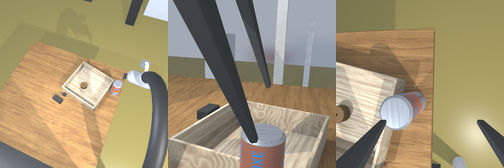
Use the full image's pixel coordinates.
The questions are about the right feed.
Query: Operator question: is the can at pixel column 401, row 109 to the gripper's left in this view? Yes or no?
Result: yes
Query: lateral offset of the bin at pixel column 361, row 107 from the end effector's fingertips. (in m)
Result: 0.180 to the left
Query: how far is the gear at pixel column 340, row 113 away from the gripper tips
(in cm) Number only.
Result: 30.1
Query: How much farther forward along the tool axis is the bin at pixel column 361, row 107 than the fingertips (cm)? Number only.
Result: 19.2
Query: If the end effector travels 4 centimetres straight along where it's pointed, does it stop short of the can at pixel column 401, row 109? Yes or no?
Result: yes
